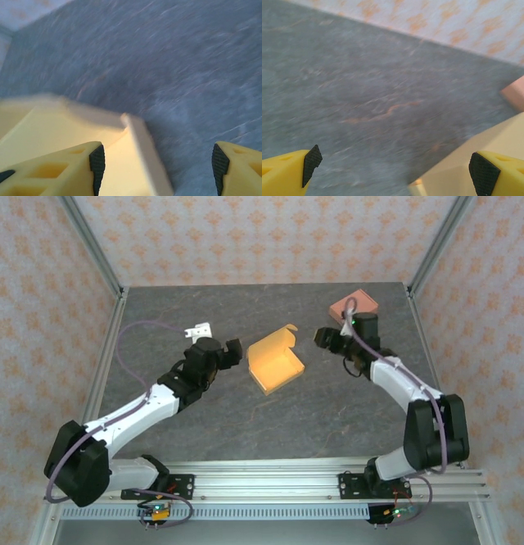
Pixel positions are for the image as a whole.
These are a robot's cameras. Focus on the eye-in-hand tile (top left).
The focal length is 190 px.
Q1. How much more must the gripper move forward for its fingers to be level with the box @ 48,123?
A1. 2.9 in

Q2. Where is the box @ 48,123 left-right relative to the gripper fingers, and how far?
A2. left by 4.1 in

